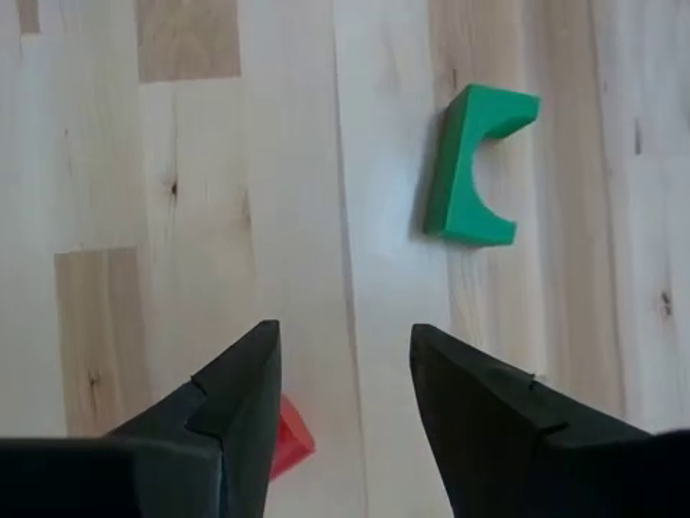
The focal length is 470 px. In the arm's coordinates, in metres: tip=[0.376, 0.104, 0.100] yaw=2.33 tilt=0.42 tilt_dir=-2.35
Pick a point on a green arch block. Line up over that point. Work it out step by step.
Green arch block: pixel (454, 173)
Where the gripper would land: (335, 316)
Offset right in the picture ≈ 0.046 m
Offset up in the picture ≈ 0.058 m
Picture right, in the arm's axes = (cos(yaw), sin(yaw)) = (cos(2.33), sin(2.33)) = (-0.688, 0.725)
Picture up, in the arm's axes = (-sin(yaw), cos(yaw)) = (-0.725, -0.688)
Move = offset right × picture right + offset up × picture up = 0.046 × (-0.688, 0.725) + 0.058 × (-0.725, -0.688) = (-0.074, -0.007) m
Goal = tip + move = (0.376, 0.104) + (-0.074, -0.007) = (0.302, 0.097) m
Distance to move = √((-0.074)² + (-0.007)²) = 0.074 m
Already lined up (within 0.02 m)? 0.074 ≥ 0.02, so no
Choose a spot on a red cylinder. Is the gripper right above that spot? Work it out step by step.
Red cylinder: pixel (292, 435)
Where the gripper would land: (335, 316)
Offset right in the picture ≈ -0.018 m
Offset up in the picture ≈ -0.045 m
Picture right, in the arm's axes = (cos(yaw), sin(yaw)) = (cos(2.33), sin(2.33)) = (-0.688, 0.725)
Picture up, in the arm's axes = (-sin(yaw), cos(yaw)) = (-0.725, -0.688)
Move = offset right × picture right + offset up × picture up = -0.018 × (-0.688, 0.725) + (-0.045) × (-0.725, -0.688) = (0.045, 0.018) m
Goal = tip + move = (0.376, 0.104) + (0.045, 0.018) = (0.421, 0.122) m
Distance to move = √(0.045² + 0.018²) = 0.048 m
Lined up (within 0.02 m)? 0.048 ≥ 0.02, so no
